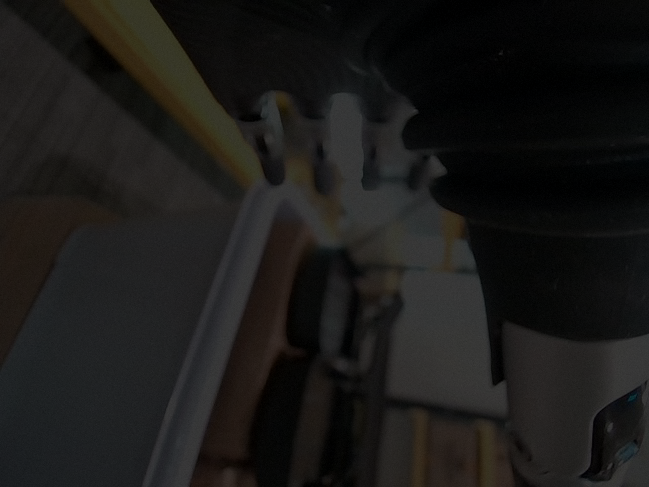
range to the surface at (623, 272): 2.8 in
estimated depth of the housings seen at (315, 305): 12.4 in
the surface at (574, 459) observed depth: 3.9 in
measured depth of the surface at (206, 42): 2.8 in
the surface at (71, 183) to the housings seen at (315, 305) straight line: 21.0 in
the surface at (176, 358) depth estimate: 10.7 in
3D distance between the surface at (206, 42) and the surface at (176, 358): 10.5 in
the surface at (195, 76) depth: 21.0 in
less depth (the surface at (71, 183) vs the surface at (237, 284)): the surface at (237, 284)
